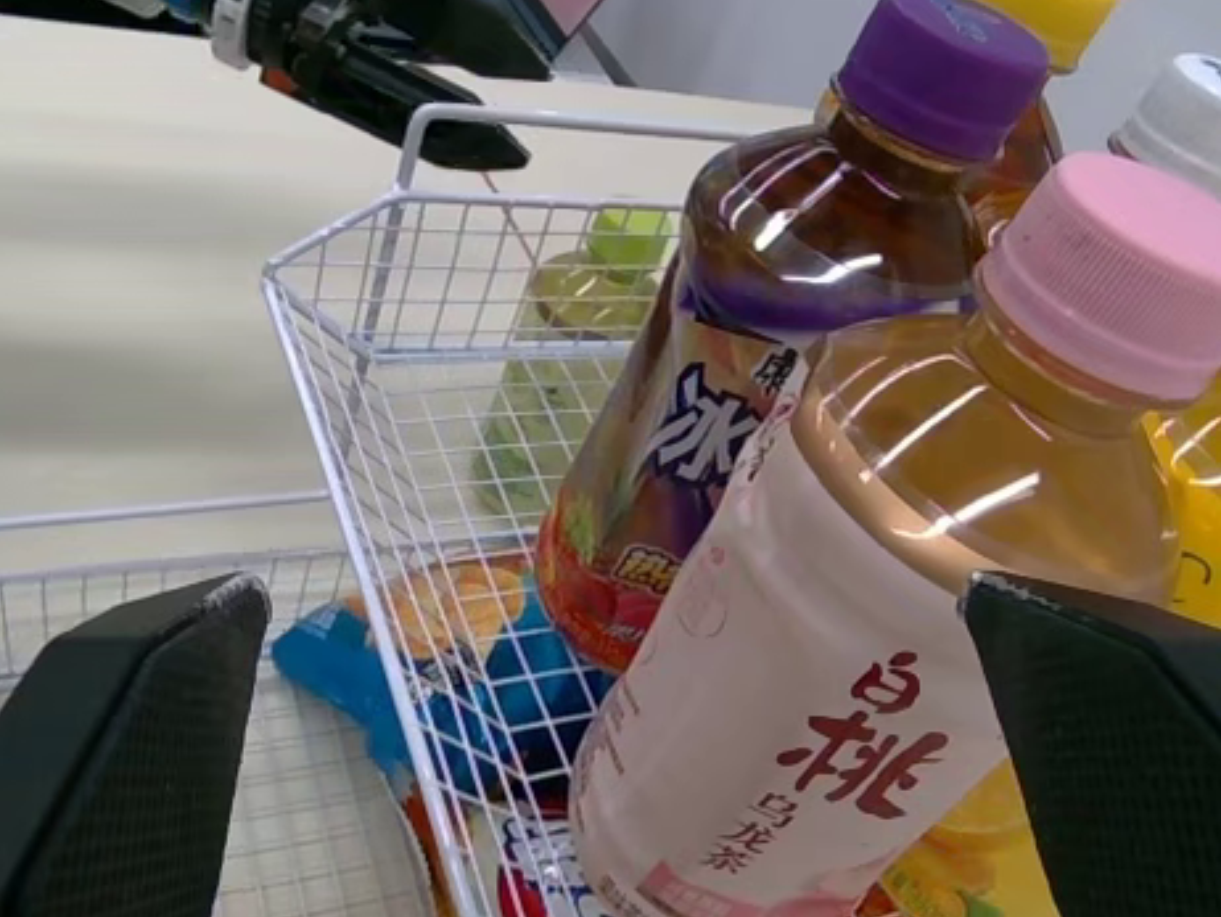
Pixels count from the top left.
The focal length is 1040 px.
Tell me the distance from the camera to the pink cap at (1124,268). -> 118mm
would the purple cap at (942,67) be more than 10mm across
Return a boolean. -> True
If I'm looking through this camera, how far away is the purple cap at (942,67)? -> 161mm
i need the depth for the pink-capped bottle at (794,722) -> 153mm
